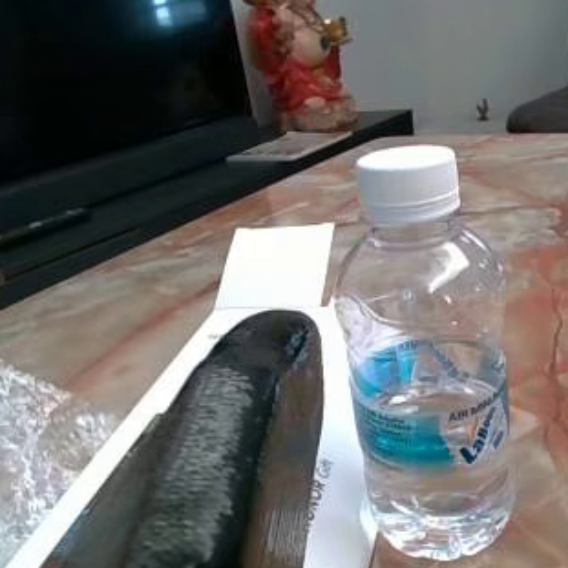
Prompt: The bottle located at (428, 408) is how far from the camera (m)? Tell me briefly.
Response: The distance between the lens and the bottle located at (428, 408) is 0.229 m.

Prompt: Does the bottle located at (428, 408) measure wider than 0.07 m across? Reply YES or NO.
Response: NO.

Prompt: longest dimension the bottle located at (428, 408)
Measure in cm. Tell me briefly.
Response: Judging from the image, the bottle located at (428, 408) is about 13.7 cm long.

